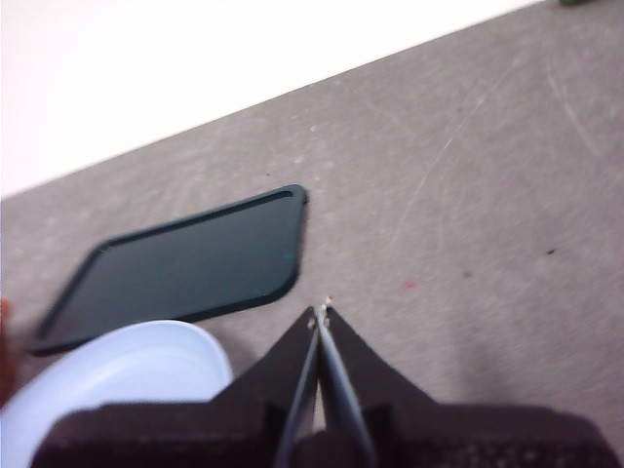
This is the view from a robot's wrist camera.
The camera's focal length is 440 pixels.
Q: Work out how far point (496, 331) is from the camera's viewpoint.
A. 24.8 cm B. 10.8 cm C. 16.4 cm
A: A. 24.8 cm
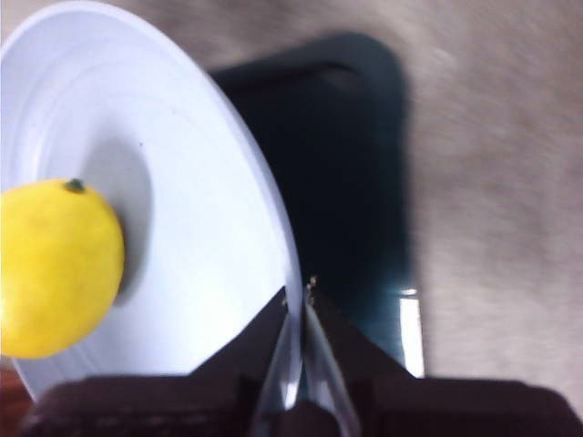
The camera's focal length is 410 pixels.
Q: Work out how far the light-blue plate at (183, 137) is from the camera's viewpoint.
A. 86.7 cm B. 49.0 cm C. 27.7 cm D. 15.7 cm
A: D. 15.7 cm
